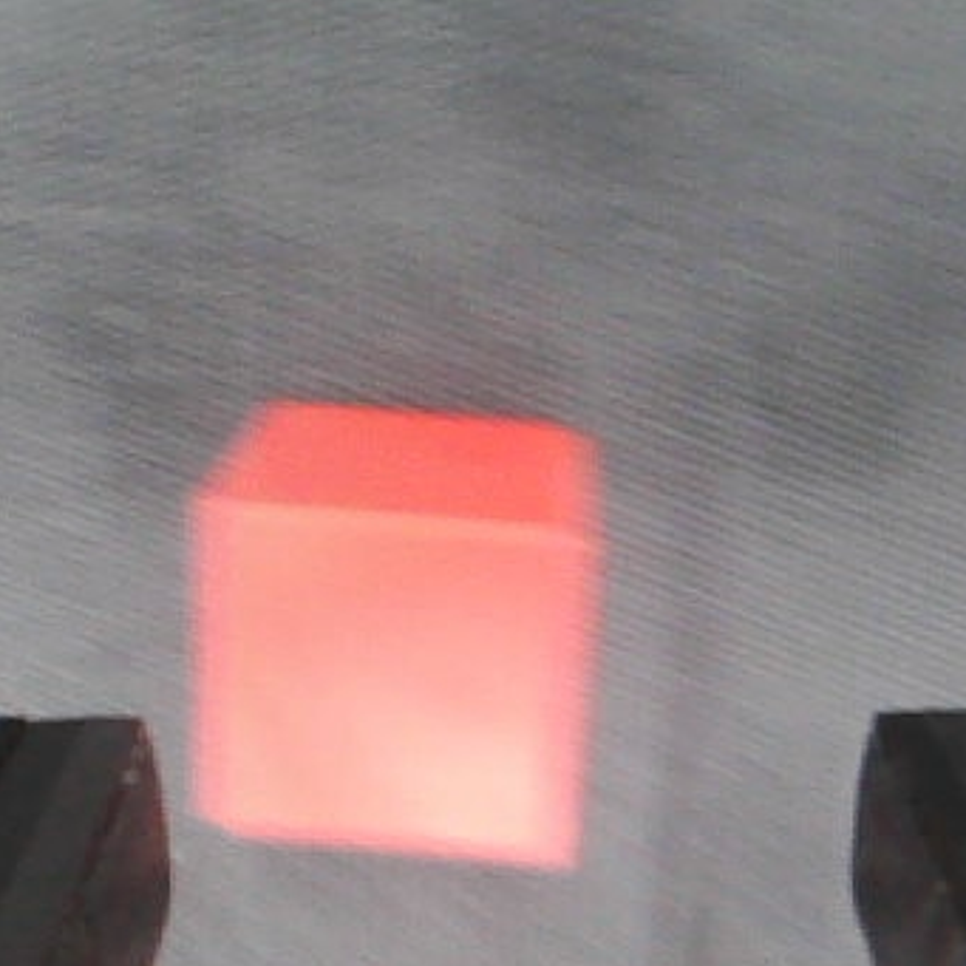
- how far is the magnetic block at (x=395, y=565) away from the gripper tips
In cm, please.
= 2.1
